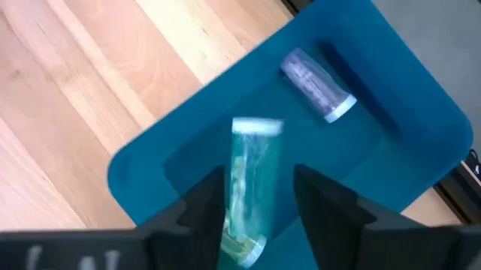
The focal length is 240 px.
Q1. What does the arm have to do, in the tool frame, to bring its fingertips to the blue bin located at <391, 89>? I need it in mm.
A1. You'd move 96 millimeters right, 26 millimeters up and 74 millimeters forward.

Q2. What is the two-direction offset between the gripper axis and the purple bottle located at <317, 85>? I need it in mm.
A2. Go 50 millimeters right and 25 millimeters up.

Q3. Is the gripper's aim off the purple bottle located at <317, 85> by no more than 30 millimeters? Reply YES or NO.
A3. NO

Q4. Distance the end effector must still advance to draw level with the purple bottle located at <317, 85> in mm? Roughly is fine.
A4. 96 millimeters from the fingertips.

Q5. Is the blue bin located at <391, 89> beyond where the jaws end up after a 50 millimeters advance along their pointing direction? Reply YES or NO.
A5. YES

